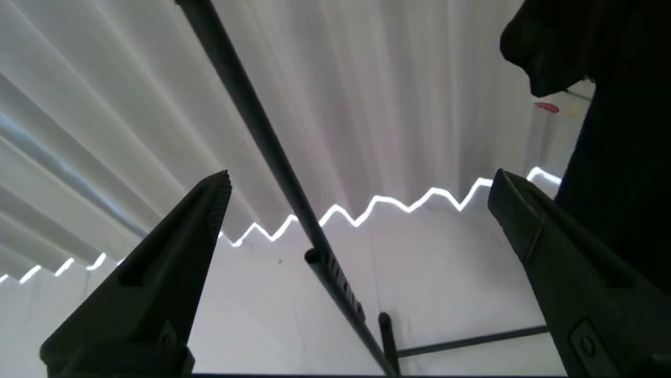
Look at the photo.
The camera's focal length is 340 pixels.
> Give the depth of the spot at pixel (223, 319) relative to the camera.
[a] 47.5 in
[b] 74.4 in
[a] 47.5 in
> Which is the far one, the spot at pixel (478, 92) or the spot at pixel (402, 235)?
[a] the spot at pixel (402, 235)
[b] the spot at pixel (478, 92)
[a] the spot at pixel (402, 235)
> Distance of the spot at pixel (204, 147) from the lens?
[a] 24.1 in
[b] 41.3 in
[b] 41.3 in
> camera to the spot at pixel (477, 114) distance pls
[a] 40.7 in
[b] 22.9 in
[c] 12.8 in
[a] 40.7 in
> Would you say the spot at pixel (34, 132) sits under 20 in away from the camera?
[a] Yes
[b] No
[b] No
> what is distance of the spot at pixel (307, 164) to the camera
[a] 45.2 in
[b] 81.5 in
[a] 45.2 in
> Give an estimate of the distance between the spot at pixel (402, 235) and the spot at pixel (34, 132).
[a] 26.9 in
[b] 82.6 in
[c] 15.4 in
[d] 47.2 in
[d] 47.2 in
